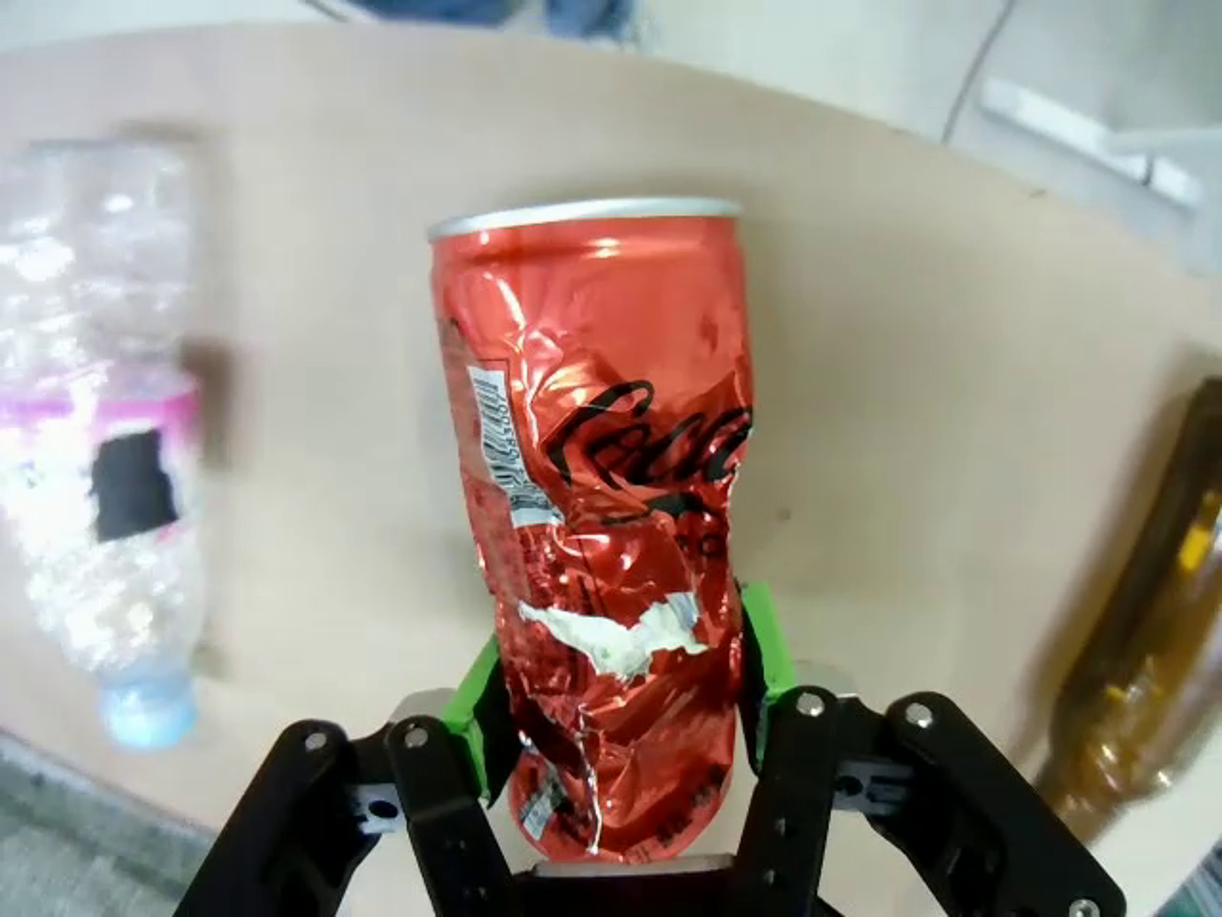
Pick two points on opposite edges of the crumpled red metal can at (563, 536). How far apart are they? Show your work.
Actual size ≈ 4.1 cm
Edge pixels: (475, 546), (728, 520)
Size in pixels = √((728 − 475)² + (546 − 520)²) = 254 px
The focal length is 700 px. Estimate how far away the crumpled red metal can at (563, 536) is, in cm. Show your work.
Distance from the camera = focal length × actual size ÷ size in pixels = 700 × 4.1 ÷ 254 = 11.3 cm
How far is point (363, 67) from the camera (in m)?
0.134
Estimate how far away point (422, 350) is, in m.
0.158
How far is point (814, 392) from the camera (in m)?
0.156
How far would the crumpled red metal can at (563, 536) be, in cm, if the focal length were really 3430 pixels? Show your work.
Distance from the camera = focal length × actual size ÷ size in pixels = 3430 × 4.1 ÷ 254 = 55.4 cm
